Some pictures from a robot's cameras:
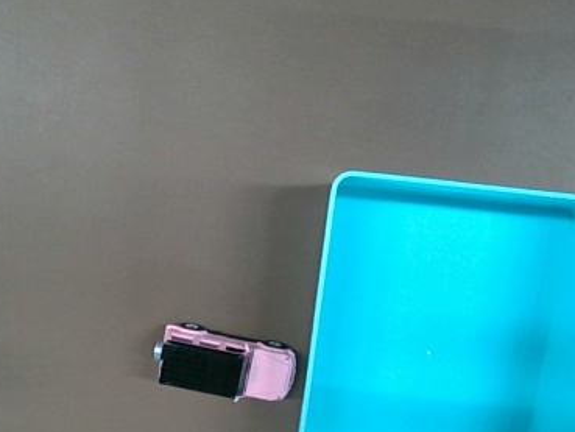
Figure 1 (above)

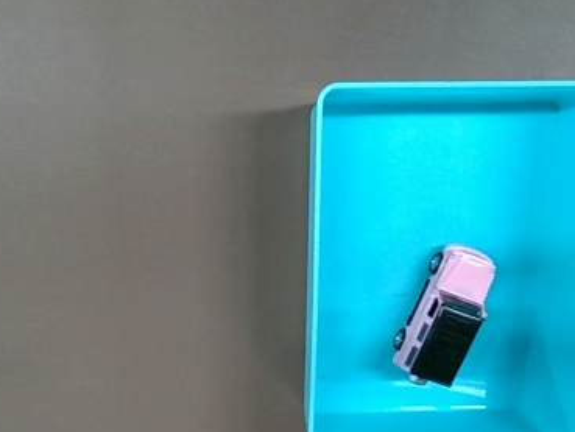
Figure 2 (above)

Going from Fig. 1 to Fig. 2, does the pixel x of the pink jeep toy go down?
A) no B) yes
A
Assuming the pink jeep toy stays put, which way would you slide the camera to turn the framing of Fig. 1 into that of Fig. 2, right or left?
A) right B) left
B
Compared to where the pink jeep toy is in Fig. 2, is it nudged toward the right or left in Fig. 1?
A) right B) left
B
